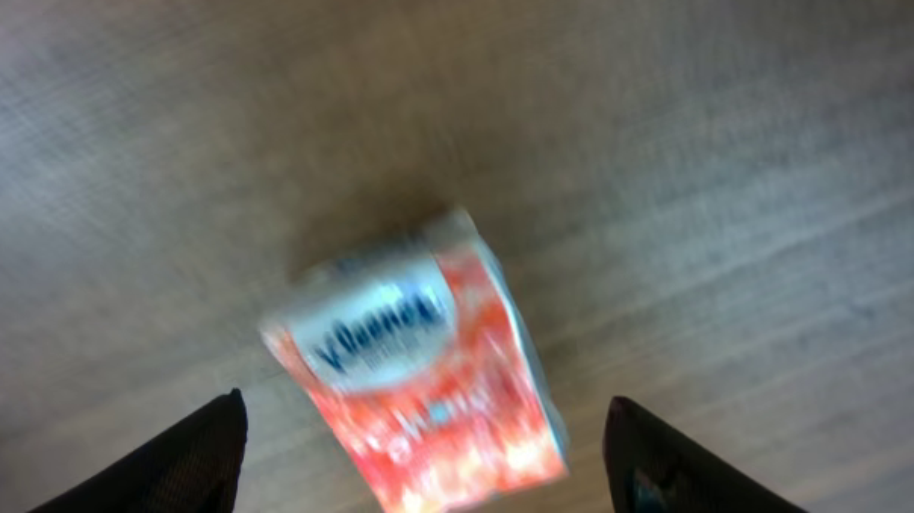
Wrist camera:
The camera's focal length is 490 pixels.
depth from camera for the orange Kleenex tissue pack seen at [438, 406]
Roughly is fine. roughly 0.12 m
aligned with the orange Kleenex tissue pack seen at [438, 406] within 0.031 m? yes
